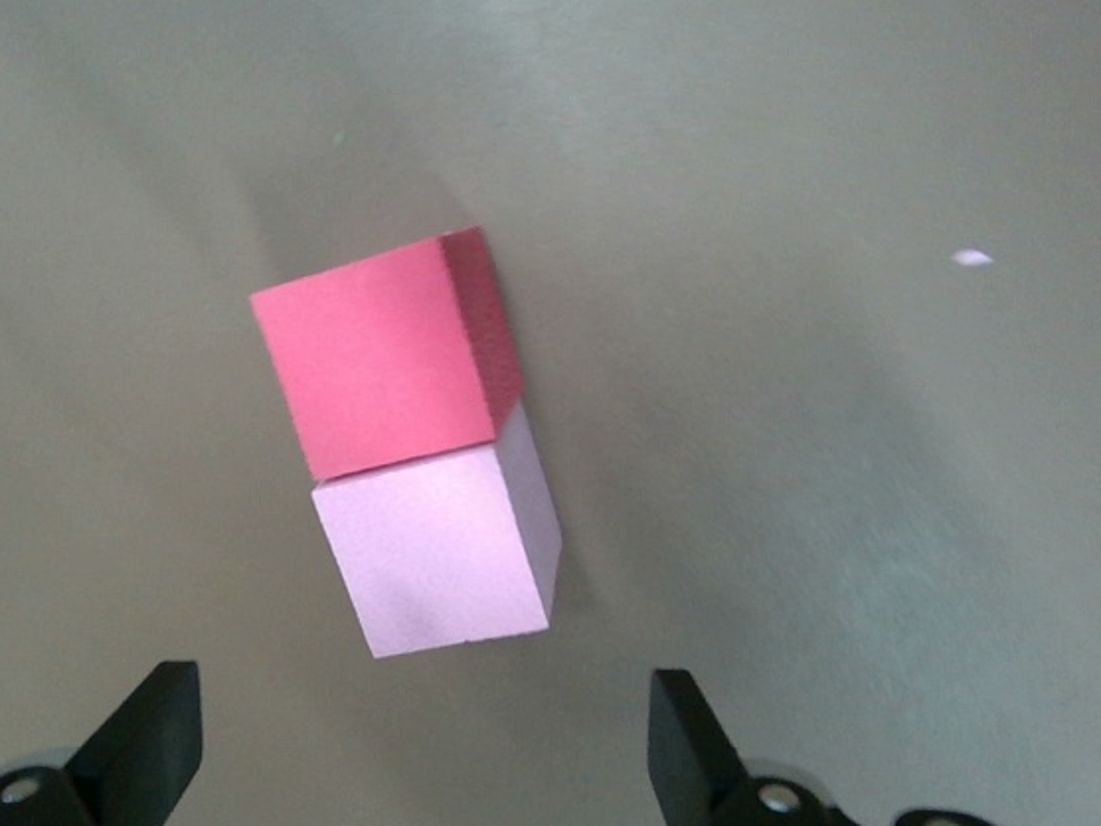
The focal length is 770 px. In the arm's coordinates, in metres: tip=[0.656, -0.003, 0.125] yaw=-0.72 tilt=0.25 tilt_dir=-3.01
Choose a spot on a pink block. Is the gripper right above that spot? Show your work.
Pink block: at (439, 548)
Going straight down, the gripper lands at: (478, 562)
Gap right in the picture ≈ -0.013 m
Gap up in the picture ≈ 0.004 m
Picture right, in the arm's axes = (cos(yaw), sin(yaw)) = (cos(-0.72), sin(-0.72)) = (0.752, -0.659)
Picture up, in the arm's axes = (-sin(yaw), cos(yaw)) = (0.659, 0.752)
Move = gap right × picture right + gap up × picture up = -0.013 × (0.752, -0.659) + 0.004 × (0.659, 0.752) = (-0.007, 0.012) m
New position = tip + move = (0.656, -0.003) + (-0.007, 0.012) = (0.649, 0.009) m
Length of the move = √((-0.007)² + 0.012²) = 0.014 m
Lined up (within 0.02 m)? 0.014 < 0.02, so yes
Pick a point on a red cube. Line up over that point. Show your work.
Red cube: at (374, 354)
Going straight down, the gripper lands at: (478, 562)
Gap right in the picture ≈ -0.029 m
Gap up in the picture ≈ 0.062 m
Picture right, in the arm's axes = (cos(yaw), sin(yaw)) = (cos(-0.72), sin(-0.72)) = (0.752, -0.659)
Picture up, in the arm's axes = (-sin(yaw), cos(yaw)) = (0.659, 0.752)
Move = gap right × picture right + gap up × picture up = -0.029 × (0.752, -0.659) + 0.062 × (0.659, 0.752) = (0.019, 0.066) m
New position = tip + move = (0.656, -0.003) + (0.019, 0.066) = (0.675, 0.063) m
Length of the move = √(0.019² + 0.066²) = 0.069 m
Lined up before moving (within 0.02 m)? 0.069 ≥ 0.02, so no
